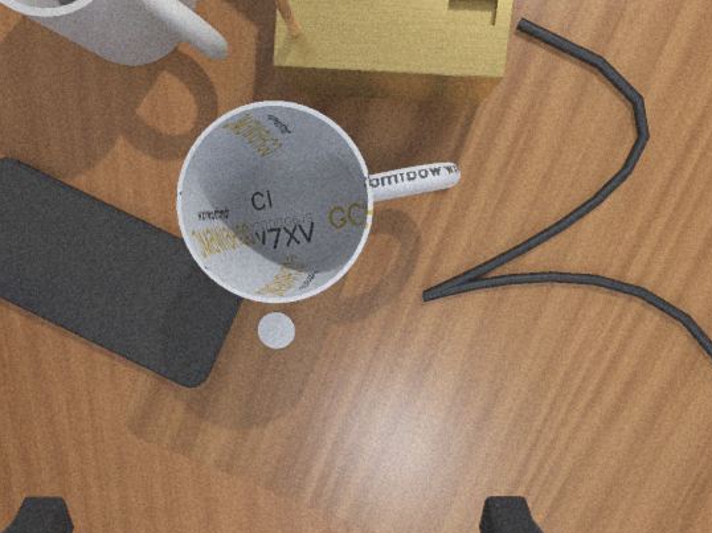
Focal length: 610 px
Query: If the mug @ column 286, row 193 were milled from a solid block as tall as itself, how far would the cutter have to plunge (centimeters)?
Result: 9.0
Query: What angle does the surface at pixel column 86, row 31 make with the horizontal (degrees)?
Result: 90
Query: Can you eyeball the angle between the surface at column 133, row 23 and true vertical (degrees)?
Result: 0
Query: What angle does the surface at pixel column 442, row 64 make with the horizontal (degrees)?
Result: 0
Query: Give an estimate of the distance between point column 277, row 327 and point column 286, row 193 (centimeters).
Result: 7.1
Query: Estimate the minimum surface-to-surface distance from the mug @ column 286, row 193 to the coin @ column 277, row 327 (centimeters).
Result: 2.8
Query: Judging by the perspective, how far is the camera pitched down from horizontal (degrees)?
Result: 84
